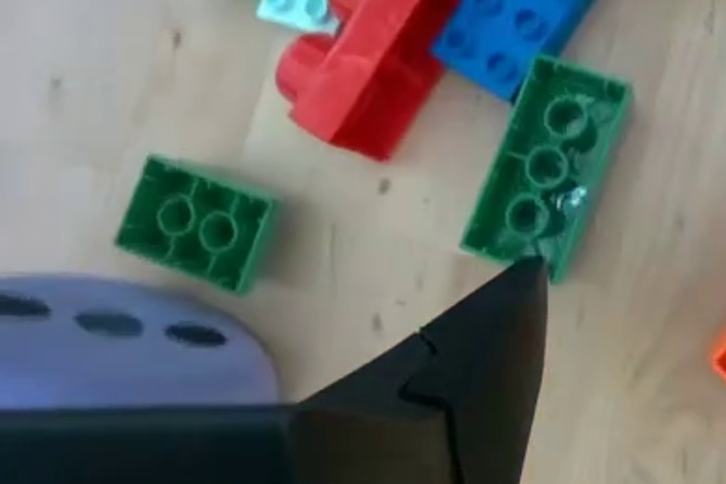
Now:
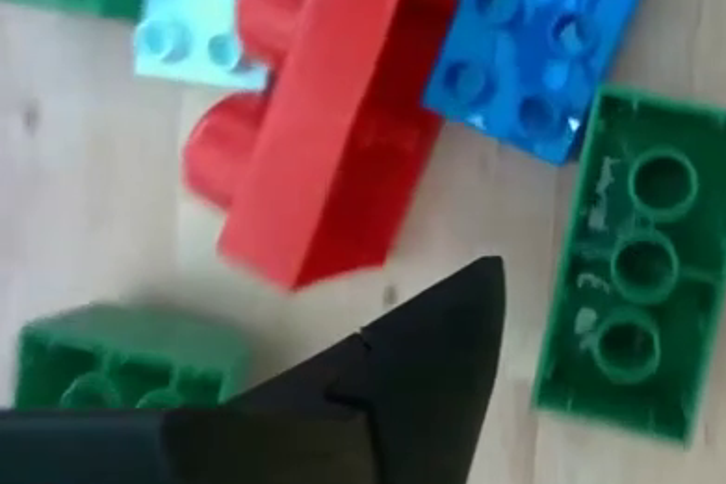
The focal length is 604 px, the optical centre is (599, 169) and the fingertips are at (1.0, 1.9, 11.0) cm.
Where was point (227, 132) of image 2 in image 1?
[306, 53]
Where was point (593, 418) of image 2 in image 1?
[496, 258]
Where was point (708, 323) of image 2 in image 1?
[579, 207]
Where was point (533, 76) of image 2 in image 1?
[499, 45]
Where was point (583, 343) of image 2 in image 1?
[501, 210]
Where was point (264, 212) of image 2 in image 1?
[319, 98]
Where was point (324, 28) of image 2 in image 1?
out of view
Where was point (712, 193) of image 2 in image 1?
[594, 127]
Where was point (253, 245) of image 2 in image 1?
[308, 116]
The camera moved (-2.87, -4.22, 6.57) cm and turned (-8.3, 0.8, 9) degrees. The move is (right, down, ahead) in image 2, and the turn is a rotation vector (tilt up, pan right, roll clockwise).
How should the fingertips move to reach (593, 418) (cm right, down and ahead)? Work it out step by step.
Same point in image 1: (496, 258)
Lens distortion: small
With the camera's turn undone = (496, 258) rotated by (8.3, -0.8, -9) degrees = (497, 186)
Disparity in y = 186 - 418 = -232 px
Pixels from centre = 186 - 169 = 17 px
Depth = (focal length * move down - pixels from centre * move ahead) / disparity = (604 * (-4.22) - 17 * 6.57) / (-232) = (-2548.88 - 111.69) / (-232) = -2660.57 / (-232) = 11.5 cm
Right of the camera = (x - centre x) * depth / focal length = (593 - 599) * 11.5 / 604 = -0.1 cm
Down from the camera = (y - centre y) * depth / focal length = (418 - 169) * 11.5 / 604 = 4.7 cm
From the fingertips = (right, down, depth) - fingertips = (-0.1, 4.7, 11.5) - (1.0, 1.9, 11.0) = (-1.1, 2.8, 0.5) cm
Is that point where the fingertips would close? no
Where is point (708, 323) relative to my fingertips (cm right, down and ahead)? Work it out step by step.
Same point in image 1: (579, 207)
Lens distortion: small
With the camera's turn undone = (579, 207) rotated by (8.3, -0.8, -9) degrees = (570, 123)
Disparity in y = 123 - 323 = -200 px
Pixels from centre = 123 - 169 = -46 px
Depth = (focal length * move down - pixels from centre * move ahead) / disparity = (604 * (-4.22) - (-46) * 6.57) / (-200) = (-2548.88 - (-302.22)) / (-200) = -2246.66 / (-200) = 11.2 cm
Right of the camera = (x - centre x) * depth / focal length = (708 - 599) * 11.2 / 604 = 2.0 cm
Down from the camera = (y - centre y) * depth / focal length = (323 - 169) * 11.2 / 604 = 2.9 cm
From the fingertips = (right, down, depth) - fingertips = (2.0, 2.9, 11.2) - (1.0, 1.9, 11.0) = (1.0, 1.0, 0.2) cm
Is that point where the fingertips would close? maybe
